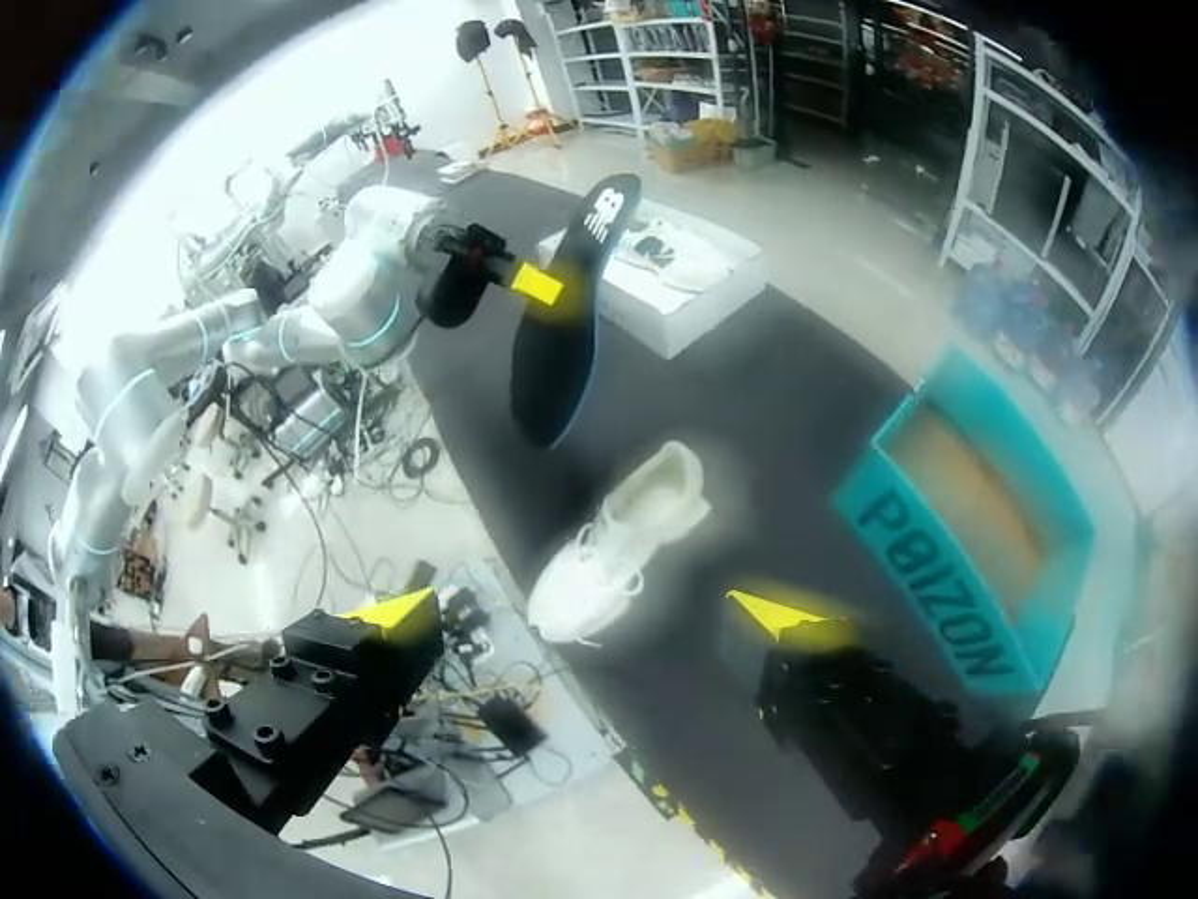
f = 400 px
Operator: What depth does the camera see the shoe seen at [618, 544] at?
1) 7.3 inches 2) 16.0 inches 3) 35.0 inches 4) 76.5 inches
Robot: 2) 16.0 inches
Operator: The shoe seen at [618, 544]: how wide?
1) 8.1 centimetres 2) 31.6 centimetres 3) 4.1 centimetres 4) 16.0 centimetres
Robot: 1) 8.1 centimetres
